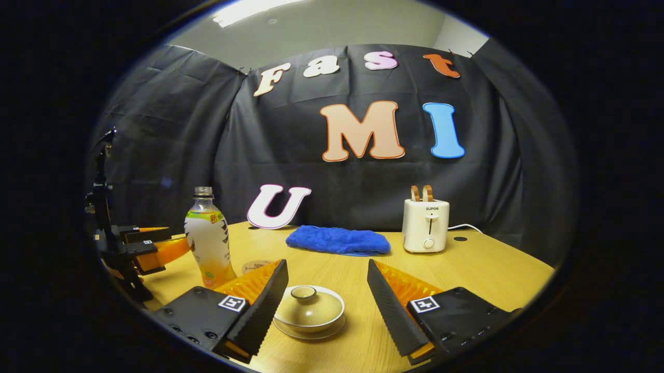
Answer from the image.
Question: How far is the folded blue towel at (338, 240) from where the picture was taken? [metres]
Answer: 0.506 m.

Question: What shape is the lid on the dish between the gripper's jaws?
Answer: Round and domed, with a knob

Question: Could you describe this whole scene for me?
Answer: A robot gripper with open black and orange jaws reaches over a light wooden table set with several household items, including a drink bottle and a small toaster. Black cloth hangs behind the table, with large colourful letters on it. Another piece of robotic equipment with an orange part is visible at the left.

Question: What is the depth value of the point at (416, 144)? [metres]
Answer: 0.652 m.

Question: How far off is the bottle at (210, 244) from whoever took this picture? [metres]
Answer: 0.160 m.

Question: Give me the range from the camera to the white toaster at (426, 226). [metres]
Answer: 0.401 m.

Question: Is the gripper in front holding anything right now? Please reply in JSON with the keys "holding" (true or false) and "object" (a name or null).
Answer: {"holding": false, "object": null}

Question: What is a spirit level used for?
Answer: It is used to check whether a surface is perfectly horizontal or vertical.

